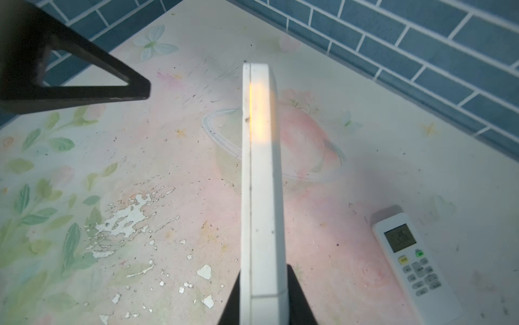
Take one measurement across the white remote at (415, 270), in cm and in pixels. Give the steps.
Physical size: about 5.9 cm
Endpoints: (398, 280), (434, 261)
Size in pixels = sqrt((434 - 398)^2 + (280 - 261)^2) = 41 px
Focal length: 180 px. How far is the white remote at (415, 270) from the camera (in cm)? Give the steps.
Distance from the camera = focal length * physical size / size in pixels = 180 * 5.9 / 41 = 25.9 cm
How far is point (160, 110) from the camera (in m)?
0.368
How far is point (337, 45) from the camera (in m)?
0.420
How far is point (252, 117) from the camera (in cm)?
7.7
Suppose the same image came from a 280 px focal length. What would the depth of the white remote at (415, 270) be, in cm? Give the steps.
Distance from the camera = focal length * physical size / size in pixels = 280 * 5.9 / 41 = 40.3 cm
